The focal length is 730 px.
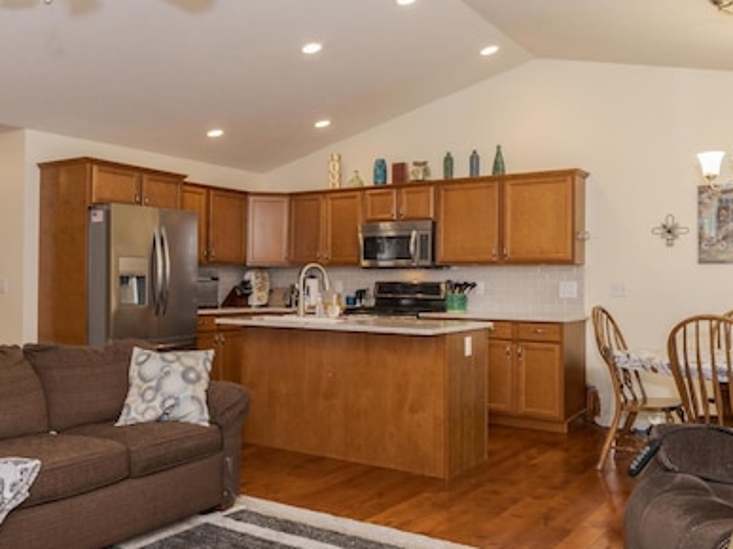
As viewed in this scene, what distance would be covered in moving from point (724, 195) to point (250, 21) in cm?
379

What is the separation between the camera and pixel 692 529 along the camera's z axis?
2038 millimetres

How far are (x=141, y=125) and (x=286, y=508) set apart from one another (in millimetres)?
3684

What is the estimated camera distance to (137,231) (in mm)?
5539

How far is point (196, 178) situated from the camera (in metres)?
7.21

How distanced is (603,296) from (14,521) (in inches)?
199

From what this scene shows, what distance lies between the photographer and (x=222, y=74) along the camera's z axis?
535 centimetres

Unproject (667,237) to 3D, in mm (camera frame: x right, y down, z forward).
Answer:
(2390, -290, 6057)

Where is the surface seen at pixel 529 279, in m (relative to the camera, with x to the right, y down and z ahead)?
(1.43, 0.05, 6.63)

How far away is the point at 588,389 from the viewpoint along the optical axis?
6420 millimetres

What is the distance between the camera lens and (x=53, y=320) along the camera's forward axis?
5639mm

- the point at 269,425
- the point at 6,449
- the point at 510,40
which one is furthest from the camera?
the point at 510,40

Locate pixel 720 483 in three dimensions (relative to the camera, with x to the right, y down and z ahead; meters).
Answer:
(1.21, 0.72, 2.59)

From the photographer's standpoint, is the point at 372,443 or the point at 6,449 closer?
the point at 6,449

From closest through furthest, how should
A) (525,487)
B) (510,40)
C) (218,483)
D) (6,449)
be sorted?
(6,449) < (218,483) < (525,487) < (510,40)

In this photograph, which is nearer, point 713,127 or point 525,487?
point 525,487

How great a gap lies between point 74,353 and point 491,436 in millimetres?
3428

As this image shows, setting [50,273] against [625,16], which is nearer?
[625,16]

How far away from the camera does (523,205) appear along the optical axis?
6.30 metres

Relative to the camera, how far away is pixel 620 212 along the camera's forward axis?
626 centimetres

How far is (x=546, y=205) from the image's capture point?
620 centimetres

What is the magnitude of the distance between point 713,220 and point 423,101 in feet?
8.93

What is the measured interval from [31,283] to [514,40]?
4346 mm
